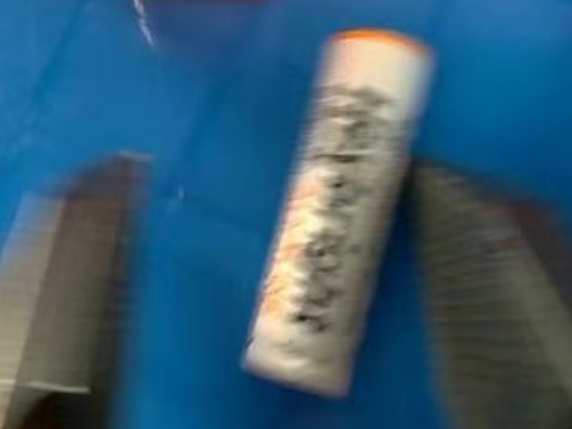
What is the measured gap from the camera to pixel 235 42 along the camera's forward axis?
0.124 meters

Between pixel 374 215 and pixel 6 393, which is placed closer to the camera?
pixel 6 393

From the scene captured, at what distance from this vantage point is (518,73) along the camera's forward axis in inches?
4.86

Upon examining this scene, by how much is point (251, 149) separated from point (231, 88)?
0.038 ft

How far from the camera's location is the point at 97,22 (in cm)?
12.6

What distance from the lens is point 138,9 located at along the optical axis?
126 millimetres

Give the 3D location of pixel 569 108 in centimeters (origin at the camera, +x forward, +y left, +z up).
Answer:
(12.3, -4.5, 1.7)

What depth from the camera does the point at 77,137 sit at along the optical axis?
0.122 meters

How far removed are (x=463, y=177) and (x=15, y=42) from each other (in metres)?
0.083

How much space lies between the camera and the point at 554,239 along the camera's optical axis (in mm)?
80

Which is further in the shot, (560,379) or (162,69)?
(162,69)

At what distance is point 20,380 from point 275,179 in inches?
2.59

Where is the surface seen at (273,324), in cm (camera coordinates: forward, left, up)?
(10.3, 0.2, -1.5)

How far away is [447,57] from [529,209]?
0.157 feet

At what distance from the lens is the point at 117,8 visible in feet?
0.413

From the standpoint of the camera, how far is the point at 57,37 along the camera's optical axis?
12.6cm

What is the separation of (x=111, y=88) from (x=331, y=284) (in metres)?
0.053

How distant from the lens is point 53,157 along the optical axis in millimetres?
122

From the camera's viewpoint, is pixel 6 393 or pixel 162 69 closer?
pixel 6 393

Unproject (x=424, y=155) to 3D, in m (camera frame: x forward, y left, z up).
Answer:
(0.119, -0.022, 0.010)
